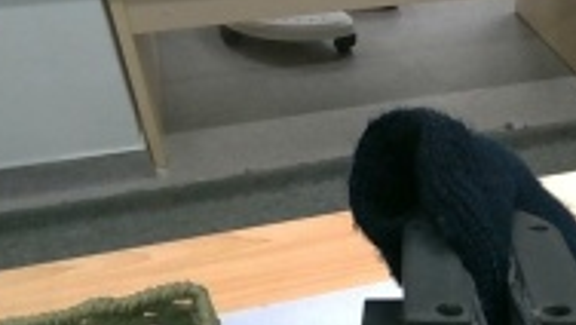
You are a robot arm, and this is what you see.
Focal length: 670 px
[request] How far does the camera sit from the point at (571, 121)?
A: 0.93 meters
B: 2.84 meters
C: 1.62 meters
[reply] C
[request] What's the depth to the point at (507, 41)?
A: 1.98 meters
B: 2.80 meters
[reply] A
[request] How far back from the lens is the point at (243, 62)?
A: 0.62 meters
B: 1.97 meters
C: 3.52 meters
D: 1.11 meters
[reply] B
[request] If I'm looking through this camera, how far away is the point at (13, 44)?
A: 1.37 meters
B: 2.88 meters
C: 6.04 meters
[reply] A
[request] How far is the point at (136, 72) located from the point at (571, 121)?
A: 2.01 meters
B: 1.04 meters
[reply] B
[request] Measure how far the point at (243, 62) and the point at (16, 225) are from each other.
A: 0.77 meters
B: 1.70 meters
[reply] A
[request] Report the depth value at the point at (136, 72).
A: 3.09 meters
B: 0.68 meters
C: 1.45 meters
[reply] C
